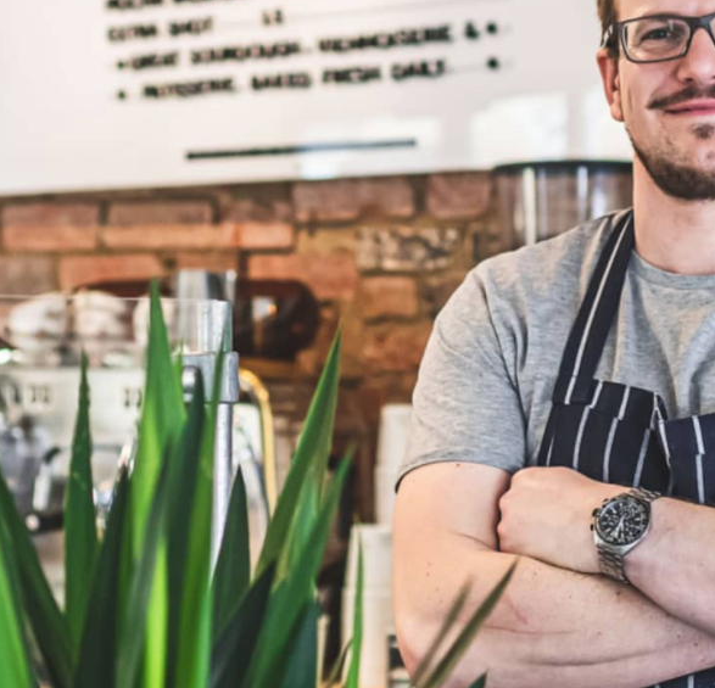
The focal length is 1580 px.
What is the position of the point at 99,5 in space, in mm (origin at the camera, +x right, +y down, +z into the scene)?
(-539, -708, 3324)

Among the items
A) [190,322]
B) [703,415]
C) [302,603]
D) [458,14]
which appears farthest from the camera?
[458,14]

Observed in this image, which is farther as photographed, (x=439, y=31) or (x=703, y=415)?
(x=439, y=31)

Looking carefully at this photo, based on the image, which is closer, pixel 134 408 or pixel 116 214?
pixel 134 408

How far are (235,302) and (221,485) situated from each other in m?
1.87

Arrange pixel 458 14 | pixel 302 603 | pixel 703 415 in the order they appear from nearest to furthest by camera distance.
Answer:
pixel 302 603
pixel 703 415
pixel 458 14

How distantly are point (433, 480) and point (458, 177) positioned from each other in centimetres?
148

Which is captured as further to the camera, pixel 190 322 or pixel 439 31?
pixel 439 31

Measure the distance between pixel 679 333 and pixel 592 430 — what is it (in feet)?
0.41

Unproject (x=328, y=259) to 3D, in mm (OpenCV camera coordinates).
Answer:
(-56, -161, 3043)

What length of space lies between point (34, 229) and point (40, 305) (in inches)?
45.8

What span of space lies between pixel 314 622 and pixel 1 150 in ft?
9.70

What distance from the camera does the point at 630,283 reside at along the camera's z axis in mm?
1507

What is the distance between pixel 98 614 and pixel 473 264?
7.45 ft

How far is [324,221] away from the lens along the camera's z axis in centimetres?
305

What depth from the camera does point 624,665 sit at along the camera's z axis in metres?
1.32

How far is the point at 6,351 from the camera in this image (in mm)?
2312

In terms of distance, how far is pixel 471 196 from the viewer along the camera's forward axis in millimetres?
2866

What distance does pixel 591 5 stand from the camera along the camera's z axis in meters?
2.66

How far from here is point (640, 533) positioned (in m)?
1.30

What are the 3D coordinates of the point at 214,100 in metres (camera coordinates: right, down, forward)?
(-0.28, -0.48, 3.16)

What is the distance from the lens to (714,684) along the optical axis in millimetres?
1332

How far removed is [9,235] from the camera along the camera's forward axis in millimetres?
3478
